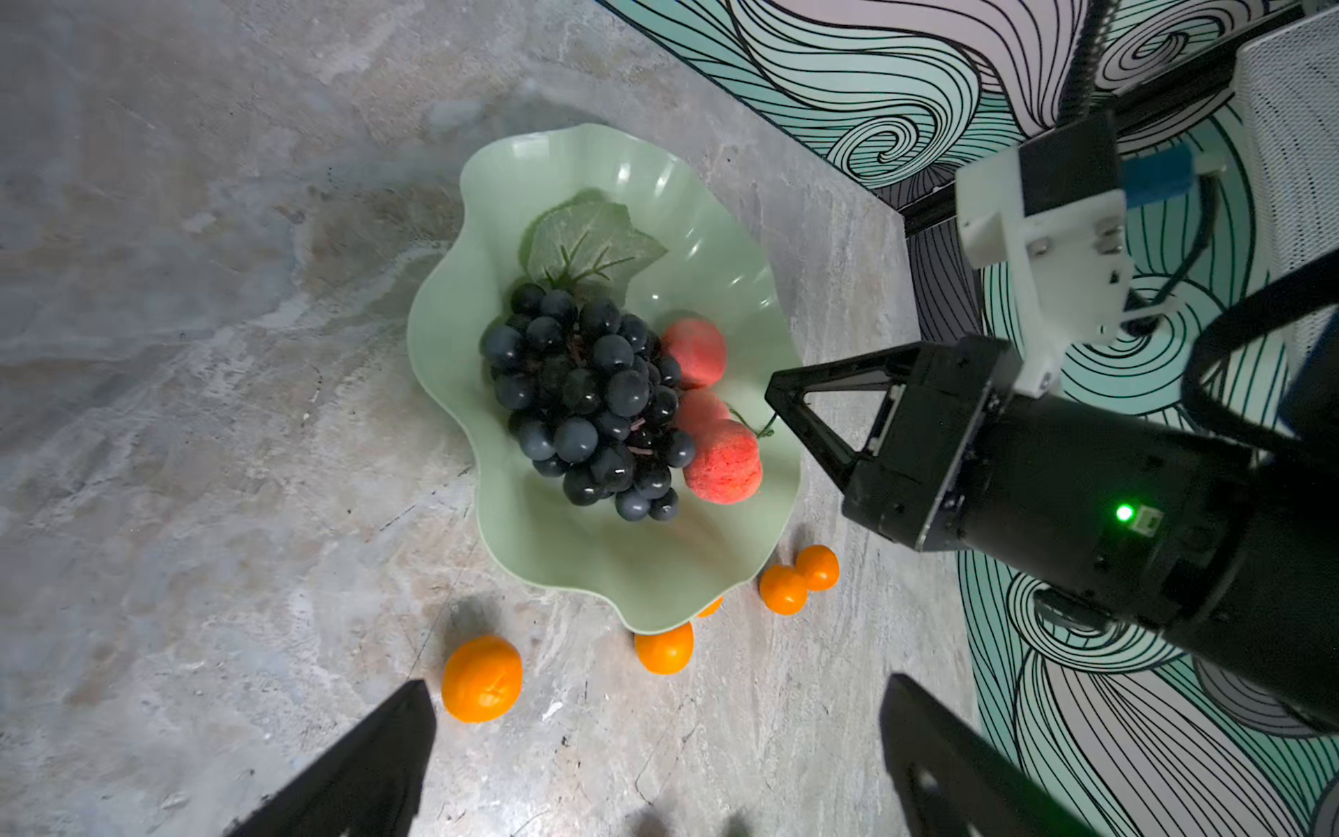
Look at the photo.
gripper opening for the orange @ (481, 678)	3.1 cm
the pale green fruit bowl camera distance	23.7 cm
3D distance between the orange @ (481, 678) and the pale green fruit bowl @ (657, 568)	9.0 cm
the orange @ (481, 678) distance from viewpoint	18.9 cm
